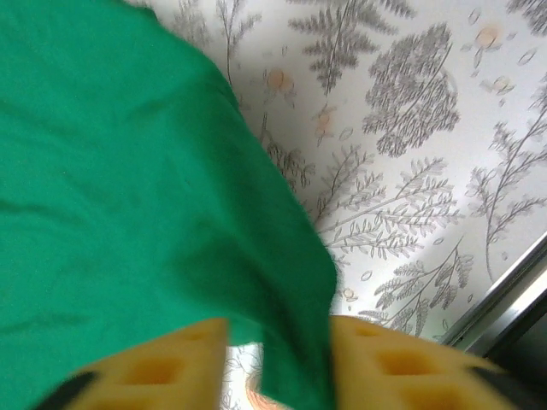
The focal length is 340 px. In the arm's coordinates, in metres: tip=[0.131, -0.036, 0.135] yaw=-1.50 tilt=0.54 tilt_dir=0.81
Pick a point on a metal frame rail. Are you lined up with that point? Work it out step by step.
Metal frame rail: at (504, 311)
Going straight down, the gripper lands at: (353, 251)
Gap right in the image ≈ 0.082 m
Gap up in the image ≈ -0.030 m
Image right, in the arm's axes = (cos(yaw), sin(yaw)) = (cos(-1.50), sin(-1.50)) = (0.071, -0.997)
Image up, in the arm's axes = (-sin(yaw), cos(yaw)) = (0.997, 0.071)
Move = gap right * image right + gap up * image up = 0.082 * (0.071, -0.997) + (-0.030) * (0.997, 0.071) = (-0.024, -0.084) m
New position = tip + move = (0.131, -0.036) + (-0.024, -0.084) = (0.107, -0.120) m
Length of the move = sqrt((-0.024)^2 + (-0.084)^2) = 0.087 m
Lined up (within 0.02 m)? 0.087 >= 0.02, so no
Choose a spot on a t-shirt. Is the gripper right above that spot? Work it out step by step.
T-shirt: at (171, 197)
Going straight down, the gripper lands at: (353, 251)
Gap right in the image ≈ -0.123 m
Gap up in the image ≈ 0.037 m
Image right, in the arm's axes = (cos(yaw), sin(yaw)) = (cos(-1.50), sin(-1.50)) = (0.071, -0.997)
Image up, in the arm's axes = (-sin(yaw), cos(yaw)) = (0.997, 0.071)
Move = gap right * image right + gap up * image up = -0.123 * (0.071, -0.997) + 0.037 * (0.997, 0.071) = (0.028, 0.125) m
New position = tip + move = (0.131, -0.036) + (0.028, 0.125) = (0.159, 0.089) m
Length of the move = sqrt(0.028^2 + 0.125^2) = 0.128 m
Lined up (within 0.02 m)? 0.128 >= 0.02, so no
